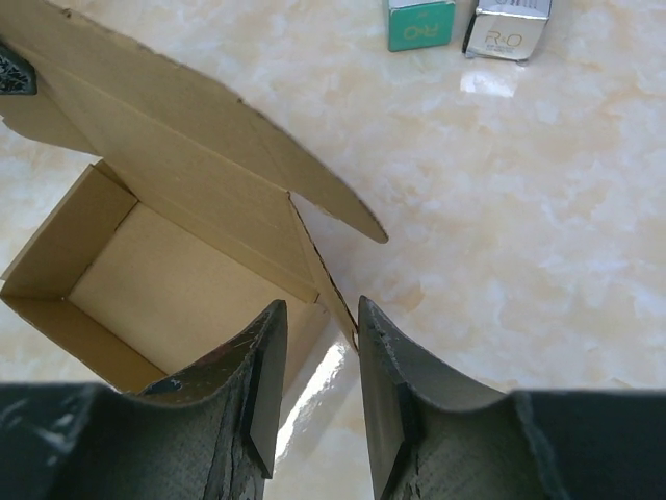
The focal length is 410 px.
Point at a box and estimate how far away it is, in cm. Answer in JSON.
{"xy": [419, 23], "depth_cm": 29.6}
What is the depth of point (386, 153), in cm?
29.6
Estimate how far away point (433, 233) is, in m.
0.274
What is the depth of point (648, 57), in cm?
29.3
